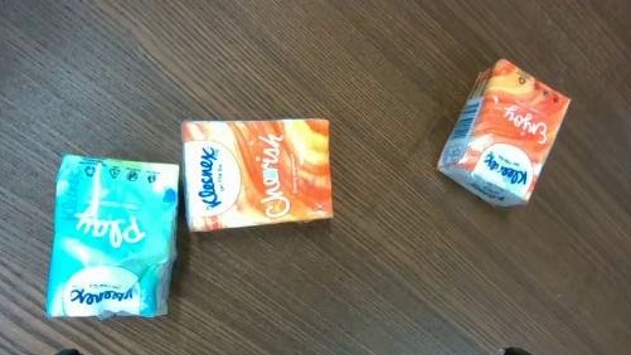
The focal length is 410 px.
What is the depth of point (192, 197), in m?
0.192
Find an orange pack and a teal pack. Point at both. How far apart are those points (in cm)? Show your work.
Orange pack: at (258, 181), depth ≈ 19.7 cm
Teal pack: at (115, 194), depth ≈ 17.3 cm
Gap across the image ≈ 6.0 cm
Depth gap = 19.7 - 17.3 = 2.4 cm
Total distance = sqrt(gap across the image^2 + depth gap^2) = sqrt(6.0^2 + 2.4^2) = 6.5 cm
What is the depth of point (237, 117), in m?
0.223
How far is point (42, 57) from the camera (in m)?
0.197
